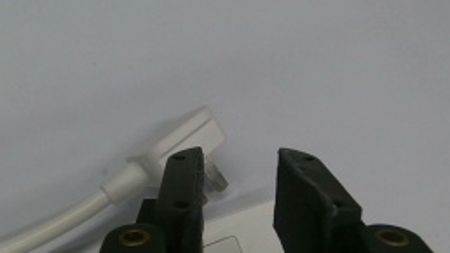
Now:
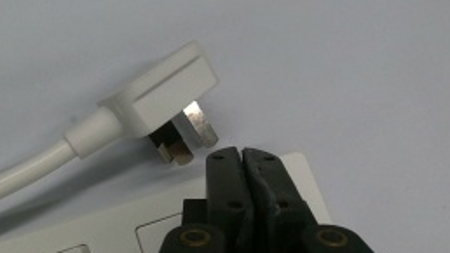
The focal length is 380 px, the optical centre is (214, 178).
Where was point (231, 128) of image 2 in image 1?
[238, 175]
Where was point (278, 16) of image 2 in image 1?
[273, 78]
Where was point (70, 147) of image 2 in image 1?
[107, 196]
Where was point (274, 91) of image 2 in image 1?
[273, 141]
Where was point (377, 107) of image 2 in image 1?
[363, 151]
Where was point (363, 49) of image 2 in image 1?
[348, 102]
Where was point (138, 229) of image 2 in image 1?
out of view
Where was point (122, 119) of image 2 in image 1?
[149, 171]
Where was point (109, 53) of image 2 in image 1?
[133, 116]
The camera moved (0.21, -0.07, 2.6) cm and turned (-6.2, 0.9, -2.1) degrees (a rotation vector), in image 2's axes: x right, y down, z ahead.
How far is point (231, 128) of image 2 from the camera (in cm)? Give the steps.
Match in image 1: (238, 175)
Lens distortion: small
Corrected for the turn = (238, 175) rotated by (6.2, -0.9, 2.1) degrees = (233, 134)
Disparity in y = 134 - 128 = 6 px, too small to triangulate
Estimated depth ≈ 15.6 cm
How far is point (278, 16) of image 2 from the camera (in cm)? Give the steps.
Match in image 1: (273, 78)
Lens distortion: small
Corrected for the turn = (273, 78) rotated by (6.2, -0.9, 2.1) degrees = (273, 35)
Disparity in y = 35 - 16 = 19 px
Pixels from centre = 35 - 178 = -143 px
Depth = (focal length × move down - pixels from centre × move ahead) / disparity = (380 × (-0.07) - (-143) × 2.6) / 19 = (-26.6 - (-371.8)) / 19 = 345.2 / 19 = 18.2 cm
